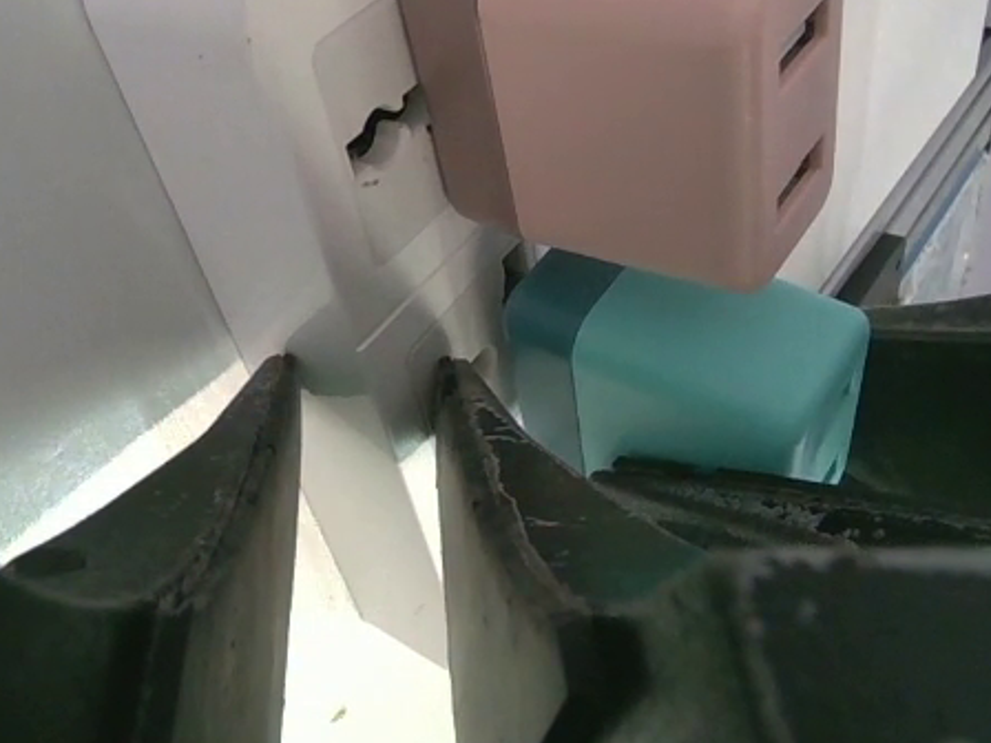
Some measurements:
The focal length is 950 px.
Question: how far is the teal plug at (x=675, y=370) off the gripper centerline, left or right? Tell me briefly.
Answer: Around 1.6 inches right.

